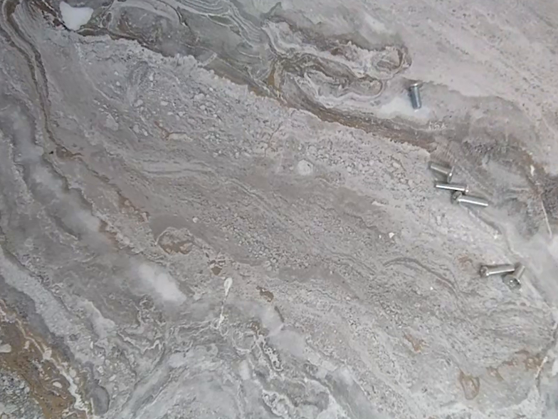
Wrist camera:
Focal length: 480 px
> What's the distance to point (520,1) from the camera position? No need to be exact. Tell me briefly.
14 inches, roughly.
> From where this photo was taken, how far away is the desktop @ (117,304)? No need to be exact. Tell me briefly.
Estimated at 12 inches.
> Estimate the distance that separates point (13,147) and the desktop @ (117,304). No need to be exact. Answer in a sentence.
The distance is about 5 inches.
